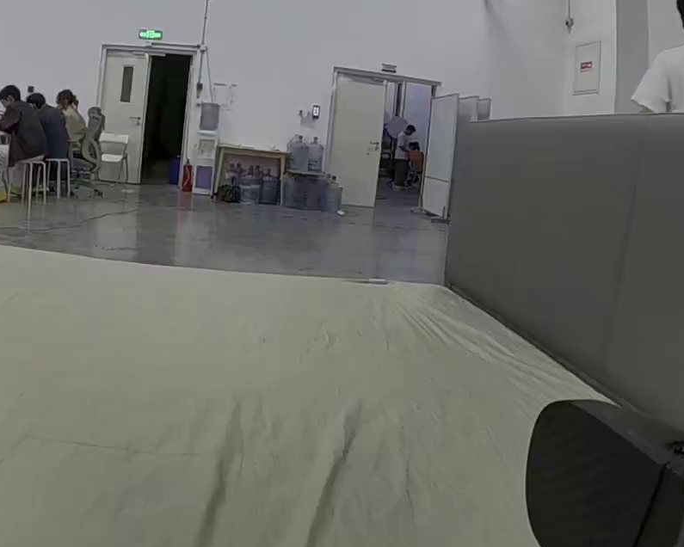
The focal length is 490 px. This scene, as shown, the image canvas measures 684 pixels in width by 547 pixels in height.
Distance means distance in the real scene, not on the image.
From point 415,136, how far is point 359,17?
226.4 centimetres

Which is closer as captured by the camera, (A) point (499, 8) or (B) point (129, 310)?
(B) point (129, 310)

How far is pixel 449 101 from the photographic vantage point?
271.03 inches

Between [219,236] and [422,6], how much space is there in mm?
5324

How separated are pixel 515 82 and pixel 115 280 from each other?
8209mm

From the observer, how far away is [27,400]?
570mm

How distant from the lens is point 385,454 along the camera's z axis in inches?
25.09

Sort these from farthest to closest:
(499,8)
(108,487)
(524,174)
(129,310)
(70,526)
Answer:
(499,8), (524,174), (129,310), (108,487), (70,526)

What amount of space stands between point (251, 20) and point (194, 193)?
2785mm

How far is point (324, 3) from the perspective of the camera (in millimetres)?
6743

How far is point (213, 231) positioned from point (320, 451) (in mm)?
4269

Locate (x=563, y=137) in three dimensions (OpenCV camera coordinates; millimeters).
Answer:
(487, -270, 975)

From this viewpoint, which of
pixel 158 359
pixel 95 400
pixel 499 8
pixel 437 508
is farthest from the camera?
pixel 499 8

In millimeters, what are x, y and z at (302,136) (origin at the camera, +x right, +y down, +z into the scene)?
(-576, -2066, 7189)

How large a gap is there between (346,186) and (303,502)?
23.813 feet

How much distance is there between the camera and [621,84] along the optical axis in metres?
6.732

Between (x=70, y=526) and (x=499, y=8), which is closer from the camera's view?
(x=70, y=526)

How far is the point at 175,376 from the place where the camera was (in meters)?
0.745

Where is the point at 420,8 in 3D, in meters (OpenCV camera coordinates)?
(1.410, -4.184, 7.092)

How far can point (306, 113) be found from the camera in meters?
7.144

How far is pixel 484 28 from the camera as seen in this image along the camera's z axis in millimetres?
7408

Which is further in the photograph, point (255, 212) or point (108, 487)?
point (255, 212)

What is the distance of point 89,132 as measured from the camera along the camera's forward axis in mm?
5139
